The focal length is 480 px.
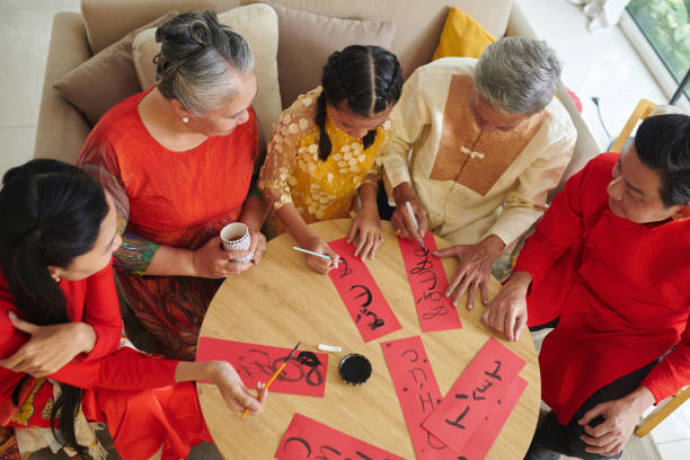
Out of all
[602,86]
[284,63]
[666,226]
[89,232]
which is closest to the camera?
[89,232]

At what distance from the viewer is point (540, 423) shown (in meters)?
1.81

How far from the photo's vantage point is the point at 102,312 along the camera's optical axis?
4.17 feet

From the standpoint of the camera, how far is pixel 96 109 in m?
1.78

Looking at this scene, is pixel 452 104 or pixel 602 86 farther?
pixel 602 86

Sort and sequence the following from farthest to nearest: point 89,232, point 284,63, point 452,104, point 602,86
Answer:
point 602,86
point 284,63
point 452,104
point 89,232

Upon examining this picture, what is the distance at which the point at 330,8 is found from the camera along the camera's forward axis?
212cm

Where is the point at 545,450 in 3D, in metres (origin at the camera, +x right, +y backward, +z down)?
(0.68, -1.64, 0.75)

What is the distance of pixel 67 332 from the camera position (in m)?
1.15

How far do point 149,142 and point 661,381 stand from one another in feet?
5.25

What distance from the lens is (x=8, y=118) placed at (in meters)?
2.73

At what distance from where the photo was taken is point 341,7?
213 cm

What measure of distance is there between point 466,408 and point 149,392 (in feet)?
2.73

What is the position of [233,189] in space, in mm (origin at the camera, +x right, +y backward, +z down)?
(-355, -1542, -128)

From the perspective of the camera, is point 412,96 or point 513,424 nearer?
point 513,424

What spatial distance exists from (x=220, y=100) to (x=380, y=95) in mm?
420

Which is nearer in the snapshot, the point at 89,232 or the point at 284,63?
the point at 89,232

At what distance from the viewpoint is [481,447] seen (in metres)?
1.16

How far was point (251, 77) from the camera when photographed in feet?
4.21

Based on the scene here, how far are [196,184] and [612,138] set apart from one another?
266 centimetres

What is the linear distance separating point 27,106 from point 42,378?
2.12 meters

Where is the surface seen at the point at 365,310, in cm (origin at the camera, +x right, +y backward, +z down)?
(6, -137, 23)

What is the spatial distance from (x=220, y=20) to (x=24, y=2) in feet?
8.00
